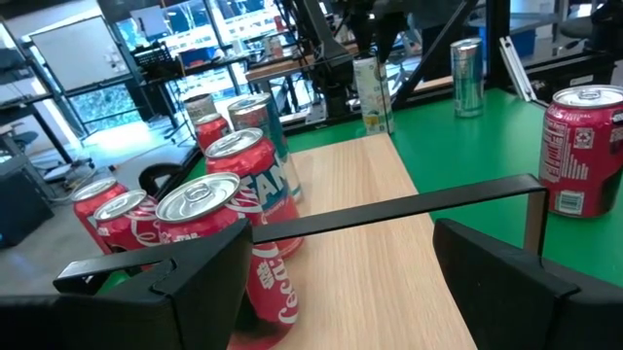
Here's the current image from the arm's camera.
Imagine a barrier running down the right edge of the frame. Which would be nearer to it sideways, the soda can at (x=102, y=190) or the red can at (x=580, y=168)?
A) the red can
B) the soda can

A

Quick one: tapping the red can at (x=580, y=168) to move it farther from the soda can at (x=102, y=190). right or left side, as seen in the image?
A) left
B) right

A

